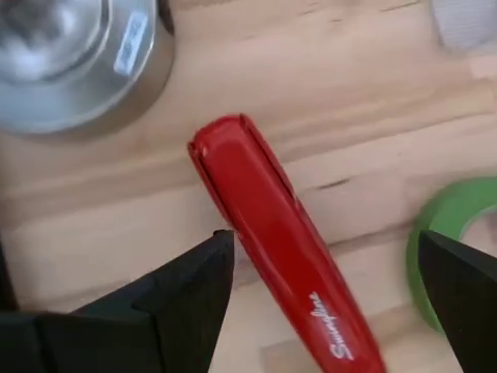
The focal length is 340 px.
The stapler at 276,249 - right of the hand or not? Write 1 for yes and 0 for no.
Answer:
0
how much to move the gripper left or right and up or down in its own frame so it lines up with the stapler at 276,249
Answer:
21 millimetres to the left, then 29 millimetres down.
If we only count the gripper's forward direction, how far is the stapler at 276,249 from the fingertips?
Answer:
~49 millimetres.
